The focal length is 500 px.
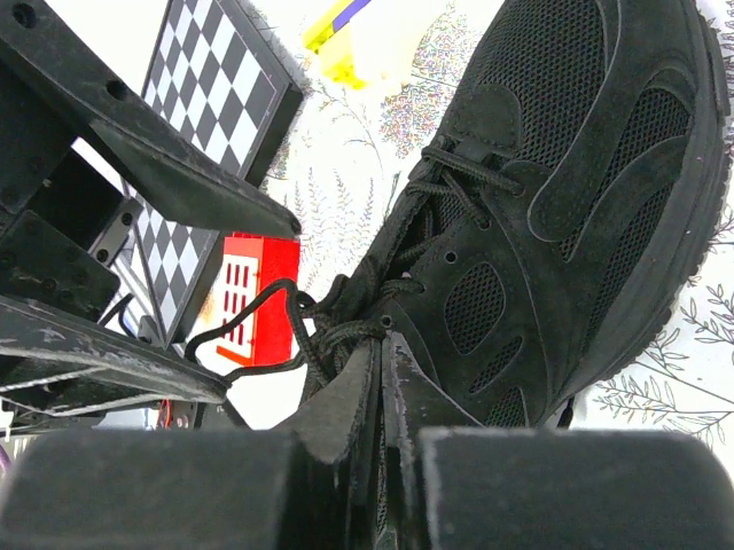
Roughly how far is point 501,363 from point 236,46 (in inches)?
15.18

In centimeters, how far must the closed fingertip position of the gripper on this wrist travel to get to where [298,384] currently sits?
23.8

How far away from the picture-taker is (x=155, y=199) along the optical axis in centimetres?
21.0

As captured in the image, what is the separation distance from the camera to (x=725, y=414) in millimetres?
170

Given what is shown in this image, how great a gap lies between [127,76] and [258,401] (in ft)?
1.71

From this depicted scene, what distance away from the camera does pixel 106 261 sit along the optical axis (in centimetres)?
21.6

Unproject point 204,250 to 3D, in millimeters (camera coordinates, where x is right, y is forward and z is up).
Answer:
(-149, 463, 23)

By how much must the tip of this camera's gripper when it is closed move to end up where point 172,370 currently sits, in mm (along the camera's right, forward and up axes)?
(-65, 7, -10)

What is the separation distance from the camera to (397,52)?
28.7 cm

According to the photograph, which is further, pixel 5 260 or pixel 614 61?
pixel 5 260

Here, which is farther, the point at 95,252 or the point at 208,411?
the point at 208,411

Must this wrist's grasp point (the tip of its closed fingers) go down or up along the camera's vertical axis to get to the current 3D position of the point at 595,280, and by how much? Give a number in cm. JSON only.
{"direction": "up", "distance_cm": 1.8}

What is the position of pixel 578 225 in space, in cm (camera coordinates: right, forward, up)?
(6.8, 15.8, 1.6)

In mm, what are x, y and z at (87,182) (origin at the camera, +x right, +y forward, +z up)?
(-119, 215, 39)

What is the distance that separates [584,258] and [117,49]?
71.3 centimetres

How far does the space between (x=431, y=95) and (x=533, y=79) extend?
134mm

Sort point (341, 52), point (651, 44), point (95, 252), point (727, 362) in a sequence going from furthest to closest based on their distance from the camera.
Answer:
point (341, 52), point (95, 252), point (727, 362), point (651, 44)

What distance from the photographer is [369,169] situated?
12.73 inches

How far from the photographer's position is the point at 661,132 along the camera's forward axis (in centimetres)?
15.3

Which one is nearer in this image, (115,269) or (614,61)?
(614,61)

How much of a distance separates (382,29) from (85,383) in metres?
0.23

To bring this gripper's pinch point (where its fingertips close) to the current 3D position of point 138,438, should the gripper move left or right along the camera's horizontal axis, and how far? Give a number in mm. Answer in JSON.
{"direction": "left", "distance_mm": 21}

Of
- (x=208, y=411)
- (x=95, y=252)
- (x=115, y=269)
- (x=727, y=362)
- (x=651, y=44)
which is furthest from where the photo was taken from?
(x=115, y=269)

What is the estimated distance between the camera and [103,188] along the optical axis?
0.722 ft

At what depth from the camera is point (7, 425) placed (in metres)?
0.44

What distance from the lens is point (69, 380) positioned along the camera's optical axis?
0.19 metres

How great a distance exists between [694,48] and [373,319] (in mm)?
136
